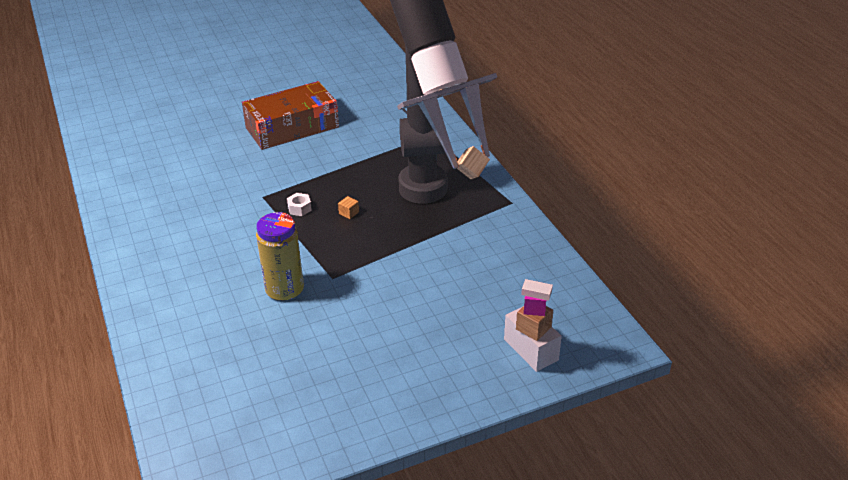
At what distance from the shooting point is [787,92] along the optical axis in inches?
149.61

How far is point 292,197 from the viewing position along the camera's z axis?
1677 millimetres

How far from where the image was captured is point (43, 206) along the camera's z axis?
3.264 metres

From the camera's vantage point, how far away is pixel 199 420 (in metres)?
1.311

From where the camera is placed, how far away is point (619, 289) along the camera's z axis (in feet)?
9.515

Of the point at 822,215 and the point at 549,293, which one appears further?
the point at 822,215

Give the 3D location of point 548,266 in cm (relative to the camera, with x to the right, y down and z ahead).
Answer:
(20.8, 4.4, 155.5)

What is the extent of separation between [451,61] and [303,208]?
0.629 m

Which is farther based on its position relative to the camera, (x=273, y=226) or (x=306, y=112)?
(x=306, y=112)

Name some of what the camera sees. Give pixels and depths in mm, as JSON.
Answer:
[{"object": "block", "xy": [537, 289], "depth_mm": 1316}]

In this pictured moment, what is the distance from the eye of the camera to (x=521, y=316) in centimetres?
134.3

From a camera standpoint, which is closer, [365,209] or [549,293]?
[549,293]

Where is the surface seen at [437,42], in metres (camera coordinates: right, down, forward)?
(0.016, -0.233, 1.100)

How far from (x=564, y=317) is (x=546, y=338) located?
11.7 cm

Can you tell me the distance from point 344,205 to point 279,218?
227 mm

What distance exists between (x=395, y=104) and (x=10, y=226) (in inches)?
72.33

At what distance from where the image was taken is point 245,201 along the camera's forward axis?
1704mm

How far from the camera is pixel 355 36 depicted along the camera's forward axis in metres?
2.197
